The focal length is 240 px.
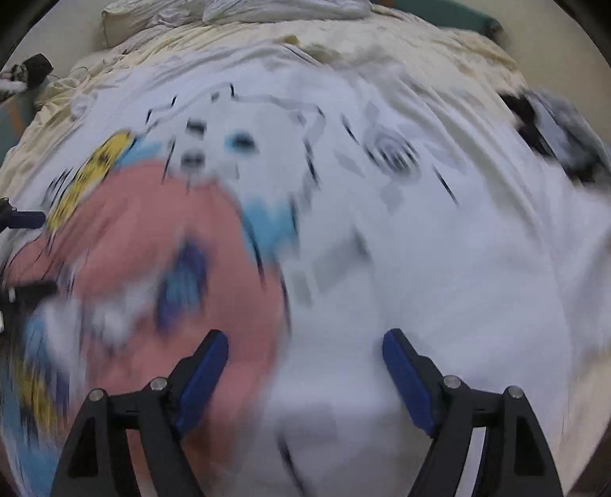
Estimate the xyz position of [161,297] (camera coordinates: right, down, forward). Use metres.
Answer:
(-0.070, 0.023, 0.101)

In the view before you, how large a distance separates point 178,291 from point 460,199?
170 millimetres

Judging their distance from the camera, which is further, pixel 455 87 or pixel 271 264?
pixel 455 87

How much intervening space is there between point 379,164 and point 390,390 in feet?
0.413

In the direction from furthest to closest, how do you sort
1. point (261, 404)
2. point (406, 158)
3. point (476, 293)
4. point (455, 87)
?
point (455, 87) → point (406, 158) → point (476, 293) → point (261, 404)

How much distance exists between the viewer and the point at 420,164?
0.472ft

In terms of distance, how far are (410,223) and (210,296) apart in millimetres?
106

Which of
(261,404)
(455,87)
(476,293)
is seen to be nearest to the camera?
(261,404)

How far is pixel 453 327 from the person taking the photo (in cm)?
9.5

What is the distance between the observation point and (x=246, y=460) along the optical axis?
69mm

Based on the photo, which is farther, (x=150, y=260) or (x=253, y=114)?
(x=253, y=114)

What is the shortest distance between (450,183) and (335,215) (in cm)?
8.6

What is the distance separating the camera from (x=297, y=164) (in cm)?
14.0

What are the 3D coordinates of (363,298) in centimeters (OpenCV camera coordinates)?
(2.5, 2.2, 10.3)

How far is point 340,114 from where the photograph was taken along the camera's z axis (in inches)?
6.56

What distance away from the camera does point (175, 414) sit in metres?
0.057

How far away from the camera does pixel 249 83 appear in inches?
7.56

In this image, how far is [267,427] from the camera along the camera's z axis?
76 mm

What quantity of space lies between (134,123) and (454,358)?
31.7 cm

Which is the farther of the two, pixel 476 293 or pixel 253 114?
pixel 253 114

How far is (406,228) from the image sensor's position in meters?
0.120

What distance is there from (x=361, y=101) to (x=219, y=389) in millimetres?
223

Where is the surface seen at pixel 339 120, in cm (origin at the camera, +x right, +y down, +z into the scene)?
(2.5, -9.6, 16.3)
